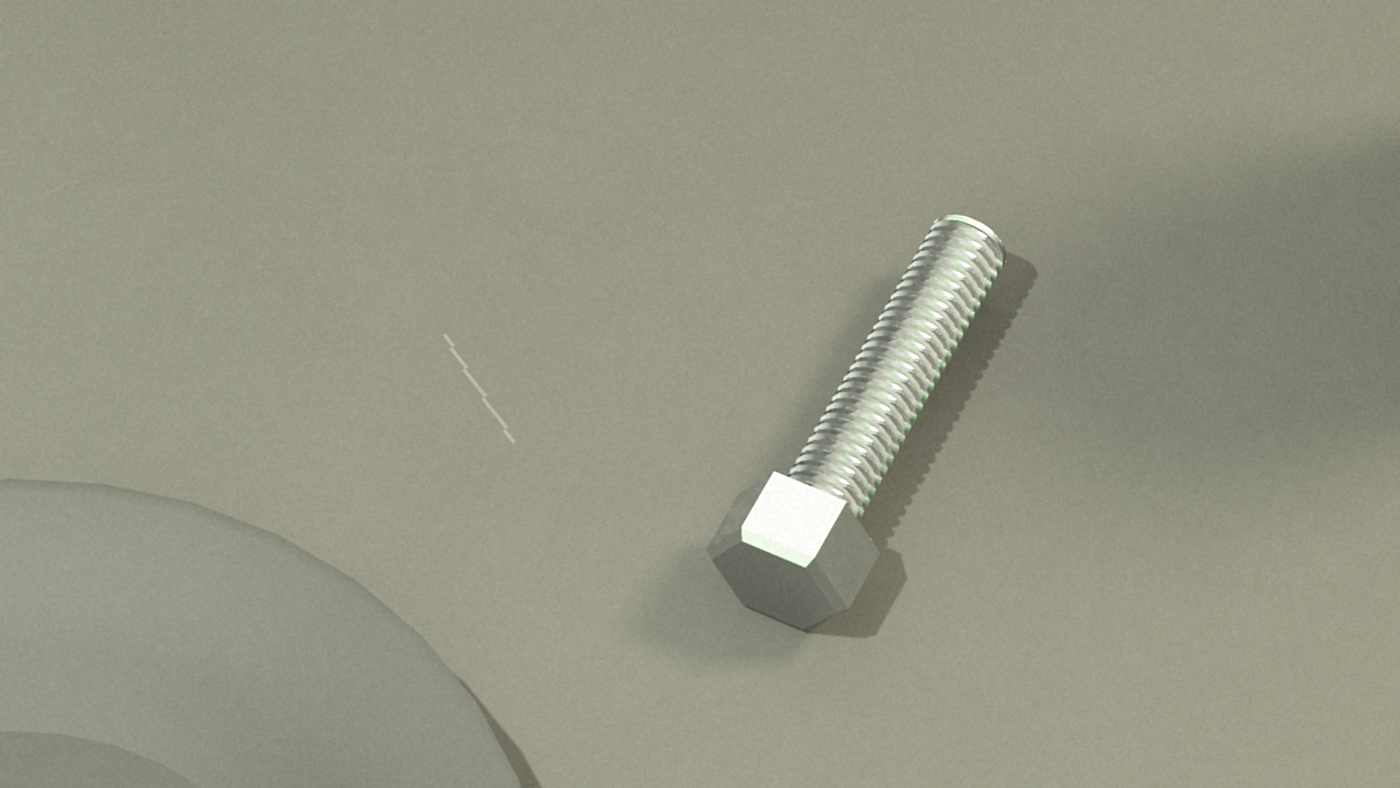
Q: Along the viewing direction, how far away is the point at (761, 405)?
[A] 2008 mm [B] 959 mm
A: [B]
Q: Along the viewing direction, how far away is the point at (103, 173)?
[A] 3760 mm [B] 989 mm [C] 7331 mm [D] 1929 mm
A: [B]
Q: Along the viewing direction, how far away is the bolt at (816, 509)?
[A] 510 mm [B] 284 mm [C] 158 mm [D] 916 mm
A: [D]
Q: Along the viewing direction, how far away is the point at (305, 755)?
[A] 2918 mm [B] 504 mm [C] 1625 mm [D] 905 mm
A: [D]
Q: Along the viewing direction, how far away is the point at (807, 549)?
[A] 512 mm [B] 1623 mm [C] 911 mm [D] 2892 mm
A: [C]
